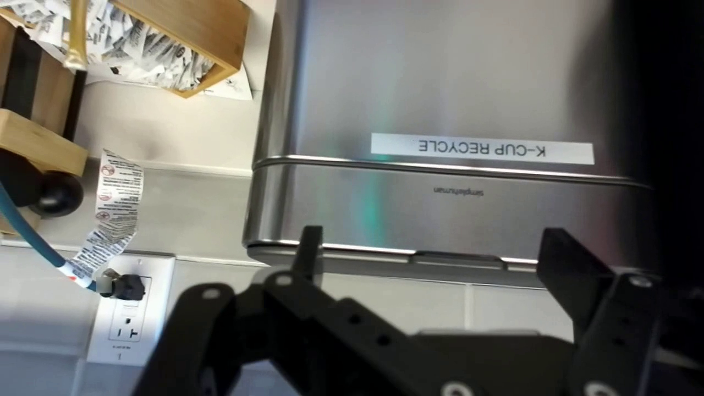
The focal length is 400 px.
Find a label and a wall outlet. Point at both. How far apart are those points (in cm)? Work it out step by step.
Label: pixel (389, 143), depth ≈ 22.3 cm
Wall outlet: pixel (128, 326), depth ≈ 42.2 cm
Offset across the image ≈ 30.3 cm
Depth offset = 42.2 - 22.3 = 19.9 cm
Distance = √(offset across the image² + depth offset²) = √(30.3² + 19.9²) = 36.3 cm
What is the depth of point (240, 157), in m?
0.470
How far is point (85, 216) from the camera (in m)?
0.439
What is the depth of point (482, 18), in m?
0.243
